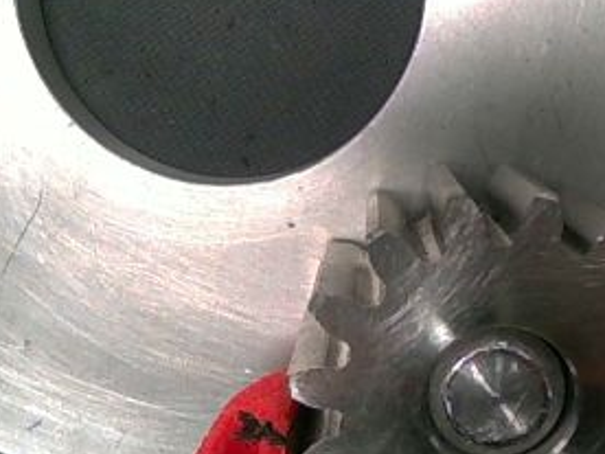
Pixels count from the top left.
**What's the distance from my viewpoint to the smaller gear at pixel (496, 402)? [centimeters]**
8.0

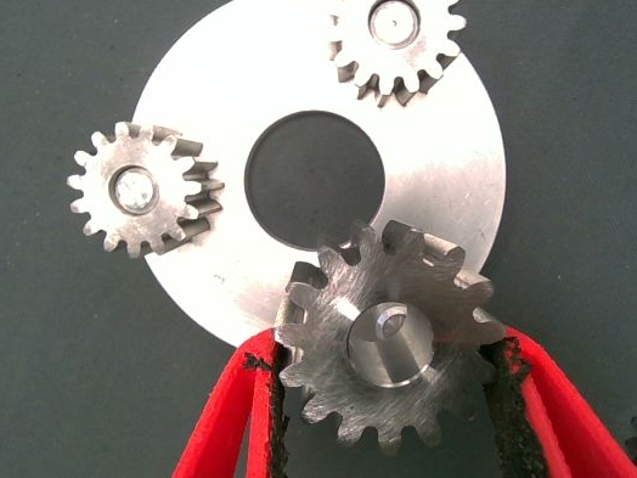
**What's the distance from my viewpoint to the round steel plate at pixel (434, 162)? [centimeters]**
16.4

